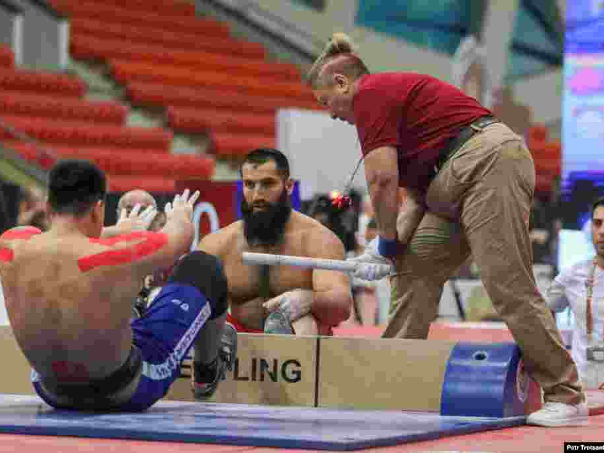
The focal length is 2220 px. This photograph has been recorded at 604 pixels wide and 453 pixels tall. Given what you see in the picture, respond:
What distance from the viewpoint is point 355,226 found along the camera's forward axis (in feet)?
68.1

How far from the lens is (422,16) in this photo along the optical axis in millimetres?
43107

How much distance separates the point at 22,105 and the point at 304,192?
21.6ft

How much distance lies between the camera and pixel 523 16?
1817 inches

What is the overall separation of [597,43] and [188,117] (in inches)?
542

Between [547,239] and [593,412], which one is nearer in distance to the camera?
[593,412]

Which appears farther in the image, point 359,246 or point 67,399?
point 359,246

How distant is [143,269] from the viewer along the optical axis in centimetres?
710

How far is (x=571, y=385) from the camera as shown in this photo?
7.78 metres

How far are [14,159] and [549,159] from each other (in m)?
18.4

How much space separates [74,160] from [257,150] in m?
3.54

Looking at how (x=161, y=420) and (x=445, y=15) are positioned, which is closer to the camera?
(x=161, y=420)

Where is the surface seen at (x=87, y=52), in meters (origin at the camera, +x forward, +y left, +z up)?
(32.06, 3.11, 2.51)

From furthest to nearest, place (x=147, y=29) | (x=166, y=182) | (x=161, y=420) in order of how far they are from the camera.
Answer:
(x=147, y=29) → (x=166, y=182) → (x=161, y=420)

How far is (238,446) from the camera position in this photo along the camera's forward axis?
6.17 m

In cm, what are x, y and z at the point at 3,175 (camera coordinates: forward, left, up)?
(2370, 319, 55)

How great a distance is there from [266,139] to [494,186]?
25.1 metres

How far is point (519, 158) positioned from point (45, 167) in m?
17.3

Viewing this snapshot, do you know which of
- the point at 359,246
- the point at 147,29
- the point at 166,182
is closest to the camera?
the point at 359,246

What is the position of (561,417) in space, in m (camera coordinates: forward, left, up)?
(7.61, -0.89, -0.66)

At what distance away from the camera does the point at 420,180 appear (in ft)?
26.8

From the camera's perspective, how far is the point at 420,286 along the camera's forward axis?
27.6ft

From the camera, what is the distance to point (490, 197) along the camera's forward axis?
778 cm
